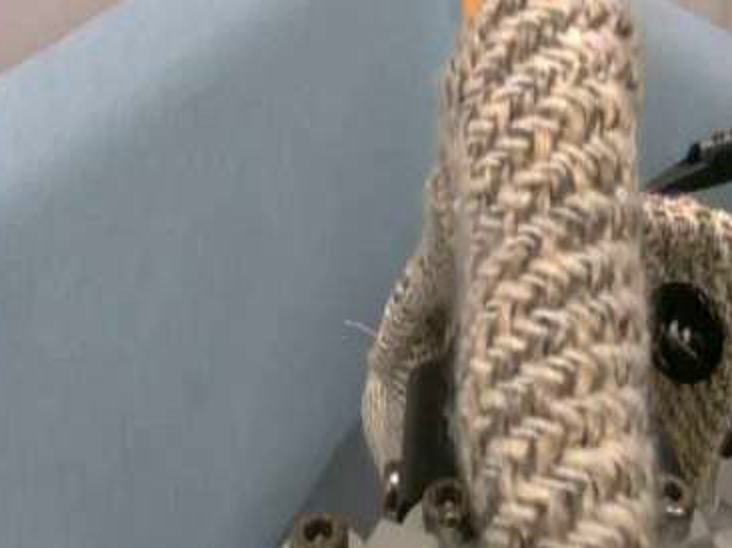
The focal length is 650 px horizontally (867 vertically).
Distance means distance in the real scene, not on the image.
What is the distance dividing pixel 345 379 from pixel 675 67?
437 millimetres

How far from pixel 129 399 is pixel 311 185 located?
0.235 m

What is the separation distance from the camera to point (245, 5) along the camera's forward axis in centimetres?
59.6

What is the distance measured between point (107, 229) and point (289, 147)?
0.623 ft

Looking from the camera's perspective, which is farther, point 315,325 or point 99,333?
point 315,325

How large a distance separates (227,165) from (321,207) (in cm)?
12.1

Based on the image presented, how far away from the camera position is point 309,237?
670mm

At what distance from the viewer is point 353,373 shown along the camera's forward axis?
752mm

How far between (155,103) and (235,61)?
0.082 metres

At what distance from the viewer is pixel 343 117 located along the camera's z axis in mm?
691

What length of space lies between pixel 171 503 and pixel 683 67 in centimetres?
59.1

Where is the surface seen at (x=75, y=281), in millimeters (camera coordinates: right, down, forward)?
(-203, 5, 486)

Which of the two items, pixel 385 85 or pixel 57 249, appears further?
pixel 385 85

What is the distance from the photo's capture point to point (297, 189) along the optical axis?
65.0 cm

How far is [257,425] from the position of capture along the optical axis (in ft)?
2.109

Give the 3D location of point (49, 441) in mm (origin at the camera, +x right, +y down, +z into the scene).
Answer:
(-221, 90, 480)

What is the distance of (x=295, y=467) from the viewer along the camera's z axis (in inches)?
27.32

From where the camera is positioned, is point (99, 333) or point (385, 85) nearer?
point (99, 333)

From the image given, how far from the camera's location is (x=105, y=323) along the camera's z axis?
506 millimetres

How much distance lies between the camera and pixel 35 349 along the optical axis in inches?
18.36

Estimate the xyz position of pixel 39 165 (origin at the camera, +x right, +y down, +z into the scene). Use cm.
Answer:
(-21.7, -5.3, 47.1)
